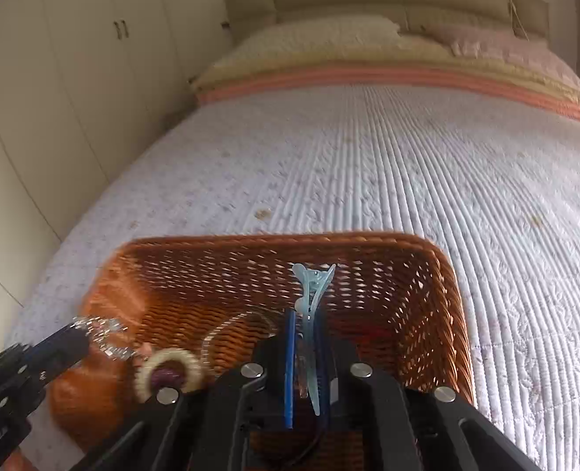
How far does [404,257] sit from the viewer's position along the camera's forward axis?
168 millimetres

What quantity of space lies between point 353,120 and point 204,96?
2.287 ft

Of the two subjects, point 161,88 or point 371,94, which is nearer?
point 371,94

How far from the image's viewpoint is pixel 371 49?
71.9cm

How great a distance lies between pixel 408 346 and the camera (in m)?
0.16

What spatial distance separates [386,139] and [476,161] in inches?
6.37

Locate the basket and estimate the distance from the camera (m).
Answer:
(438, 319), 0.130 m

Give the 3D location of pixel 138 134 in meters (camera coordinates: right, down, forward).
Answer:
(-0.883, -0.596, 1.324)

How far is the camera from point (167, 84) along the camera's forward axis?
4.830 ft

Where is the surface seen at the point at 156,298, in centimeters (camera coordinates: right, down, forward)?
(-13.5, 6.2, 24.4)

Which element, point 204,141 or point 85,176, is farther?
point 85,176

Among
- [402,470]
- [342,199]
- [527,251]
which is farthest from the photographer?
[342,199]

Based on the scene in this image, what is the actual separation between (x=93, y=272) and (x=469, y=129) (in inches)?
28.43

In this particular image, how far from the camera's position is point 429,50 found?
65.9cm

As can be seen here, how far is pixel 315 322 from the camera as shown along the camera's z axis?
10.9 centimetres

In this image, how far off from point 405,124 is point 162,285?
502mm

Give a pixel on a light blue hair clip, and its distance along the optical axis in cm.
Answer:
[313, 288], 13.2 cm

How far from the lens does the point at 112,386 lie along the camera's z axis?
17.5 centimetres

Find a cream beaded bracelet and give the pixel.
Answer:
(170, 373)

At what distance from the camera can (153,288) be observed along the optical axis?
244 mm
